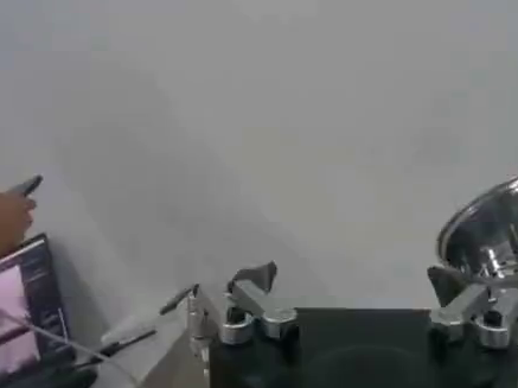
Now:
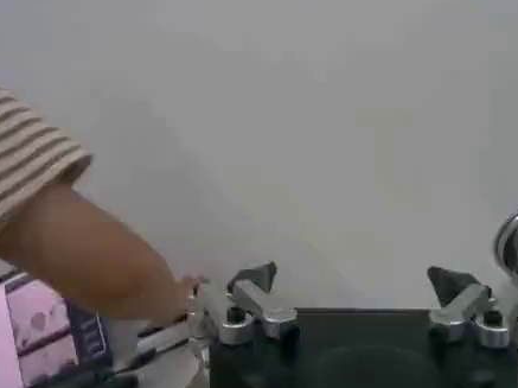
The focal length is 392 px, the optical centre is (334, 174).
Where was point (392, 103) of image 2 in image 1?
[355, 102]
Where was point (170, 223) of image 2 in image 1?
[135, 218]
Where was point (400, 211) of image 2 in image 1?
[362, 208]
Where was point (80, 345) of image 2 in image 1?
[41, 341]
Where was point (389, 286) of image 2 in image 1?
[352, 280]
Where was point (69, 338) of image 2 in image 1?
[29, 334]
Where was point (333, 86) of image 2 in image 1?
[297, 84]
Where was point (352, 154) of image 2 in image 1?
[316, 152]
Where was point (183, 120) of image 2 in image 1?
[148, 116]
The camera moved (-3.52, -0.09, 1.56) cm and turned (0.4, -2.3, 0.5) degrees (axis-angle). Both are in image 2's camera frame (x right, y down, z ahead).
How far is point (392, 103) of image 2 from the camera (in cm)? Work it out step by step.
Same point in image 1: (355, 102)
Lens distortion: small
With the camera's turn undone = (355, 102) rotated by (-0.4, 2.3, -0.5) degrees = (370, 104)
Parallax in x = 370 - 392 = -22 px
Pixels from centre = 370 - 334 = 36 px
Depth = (focal length · move right - pixels from centre · move ahead) / parallax = (392 · (-3.52) - 36 · 1.56) / (-22) = (-1379.84 - 56.16) / (-22) = -1436 / (-22) = 65.3 cm
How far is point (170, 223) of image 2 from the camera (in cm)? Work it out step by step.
Same point in image 1: (135, 218)
Lens distortion: small
With the camera's turn undone = (135, 218) rotated by (-0.4, 2.3, -0.5) degrees = (155, 222)
Parallax in x = 155 - 170 = -15 px
Pixels from centre = 155 - 334 = -179 px
Depth = (focal length · move right - pixels from centre · move ahead) / parallax = (392 · (-3.52) - (-179) · 1.56) / (-15) = (-1379.84 - (-279.24)) / (-15) = -1100.6 / (-15) = 73.4 cm
